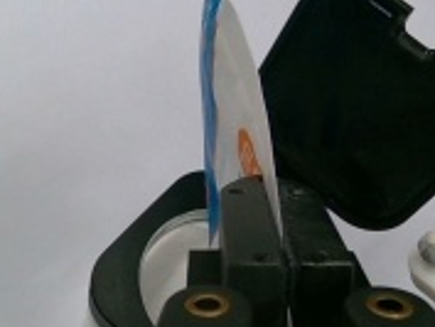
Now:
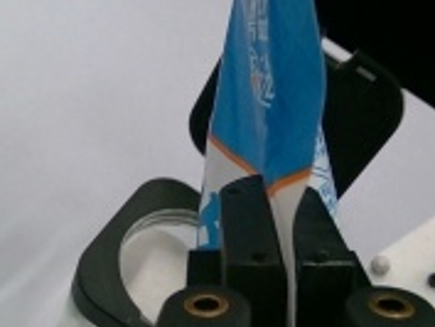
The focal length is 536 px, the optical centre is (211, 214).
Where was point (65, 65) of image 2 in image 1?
[134, 20]
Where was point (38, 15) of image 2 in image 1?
out of view
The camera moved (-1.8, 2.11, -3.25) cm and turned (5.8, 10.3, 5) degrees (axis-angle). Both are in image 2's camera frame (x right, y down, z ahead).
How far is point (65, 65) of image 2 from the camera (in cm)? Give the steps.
In image 1: (134, 20)
Lens distortion: small
Corrected for the turn = (134, 20) rotated by (-5.8, -10.3, -5) degrees = (21, 84)
Parallax in x = 21 - 65 = -44 px
Pixels from centre = 21 - 211 = -190 px
Depth = (focal length * move right - pixels from centre * move ahead) / parallax = (536 * (-1.8) - (-190) * (-3.25)) / (-44) = (-964.8 - 617.5) / (-44) = -1582.3 / (-44) = 36.0 cm
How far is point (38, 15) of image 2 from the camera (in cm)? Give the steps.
In image 1: out of view, so can't triangulate
Depth by eye ~ 38.6 cm
